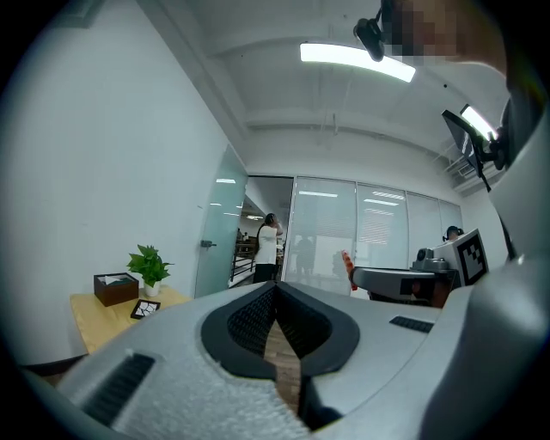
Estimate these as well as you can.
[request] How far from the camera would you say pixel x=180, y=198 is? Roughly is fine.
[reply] Looks like 1.1 m.
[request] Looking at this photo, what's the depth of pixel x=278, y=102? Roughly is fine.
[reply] It's 1.9 m away.
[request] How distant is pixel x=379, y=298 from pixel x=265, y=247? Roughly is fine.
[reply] It comes to 2.0 m.
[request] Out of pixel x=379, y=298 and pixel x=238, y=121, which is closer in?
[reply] That would be pixel x=379, y=298.
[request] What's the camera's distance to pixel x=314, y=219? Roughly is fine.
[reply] It's roughly 2.1 m from the lens.
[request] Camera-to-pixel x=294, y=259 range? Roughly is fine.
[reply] Estimated at 2.0 m.
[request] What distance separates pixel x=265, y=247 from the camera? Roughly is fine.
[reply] Maybe 2.0 m.
